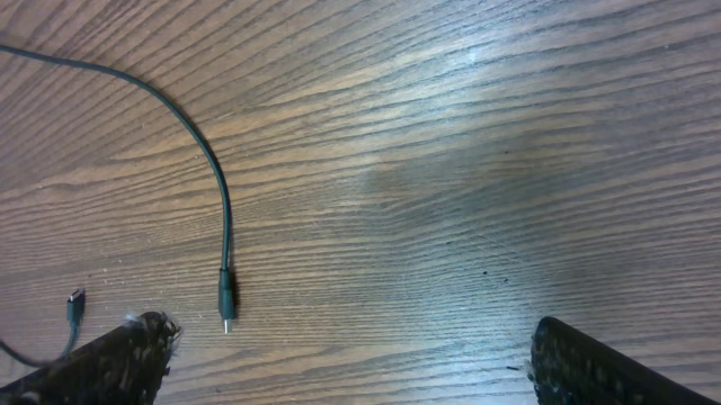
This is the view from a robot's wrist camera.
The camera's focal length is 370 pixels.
Q: what's the side-to-side gap from the fingers to the metal-tipped plug seen at (227, 309)
A: left: 9.3 centimeters
Q: how far do I still have to push forward to be even with the metal-tipped plug seen at (227, 309)
A: roughly 13.1 centimeters
